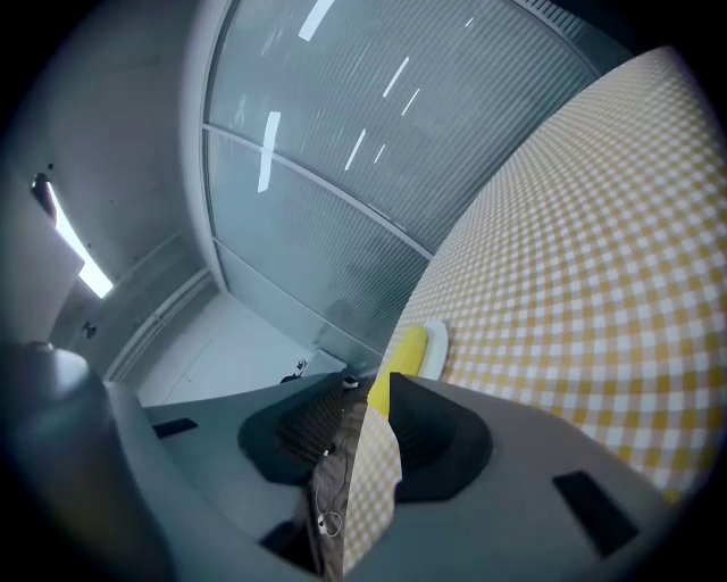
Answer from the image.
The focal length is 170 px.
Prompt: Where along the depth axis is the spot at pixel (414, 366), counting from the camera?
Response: The camera is 9.7 inches from the spot at pixel (414, 366).

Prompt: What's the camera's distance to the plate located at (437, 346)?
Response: I'd estimate 9.6 inches.

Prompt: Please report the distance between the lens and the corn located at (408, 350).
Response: Depth: 10.4 inches.

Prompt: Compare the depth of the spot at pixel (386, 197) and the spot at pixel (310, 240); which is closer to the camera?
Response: the spot at pixel (386, 197)

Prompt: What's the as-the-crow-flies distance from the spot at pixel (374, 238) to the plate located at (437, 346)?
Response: Best guess: 26.8 inches.

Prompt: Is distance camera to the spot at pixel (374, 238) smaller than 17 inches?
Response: No

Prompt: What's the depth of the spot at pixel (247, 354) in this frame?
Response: It's about 79.2 inches away.

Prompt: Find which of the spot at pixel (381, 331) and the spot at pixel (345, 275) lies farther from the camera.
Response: That's the spot at pixel (381, 331).

